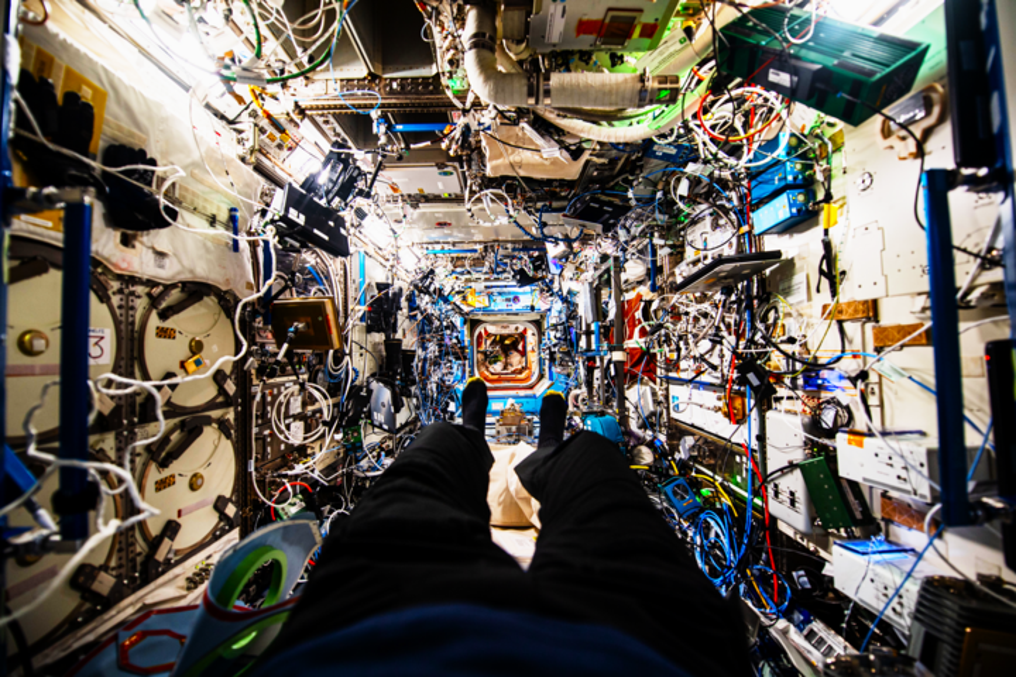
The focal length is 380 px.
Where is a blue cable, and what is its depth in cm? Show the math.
Pixel: (900, 587)
Endpoints: (861, 652), (941, 526)
Size in the image = sqrt((941 - 861)**2 + (652 - 526)**2) = 149 px
Physical size ~ 29.0 cm
Distance = focal length * physical size / size in the image = 380 * 29.0 / 149 = 74.0 cm
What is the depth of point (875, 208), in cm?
85.4
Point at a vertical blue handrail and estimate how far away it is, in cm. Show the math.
Pixel: (947, 347)
Endpoints: (936, 169), (956, 525)
Size in the image = sqrt((956 - 936)**2 + (525 - 169)**2) = 357 px
Physical size ~ 55.2 cm
Distance = focal length * physical size / size in the image = 380 * 55.2 / 357 = 58.8 cm
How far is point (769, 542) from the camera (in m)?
1.115
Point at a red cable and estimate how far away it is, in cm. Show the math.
Pixel: (766, 521)
Endpoints: (742, 443), (778, 604)
Size in the image = sqrt((778 - 742)**2 + (604 - 443)**2) = 165 px
Physical size ~ 47.3 cm
Distance = focal length * physical size / size in the image = 380 * 47.3 / 165 = 108.9 cm
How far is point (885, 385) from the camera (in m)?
0.855
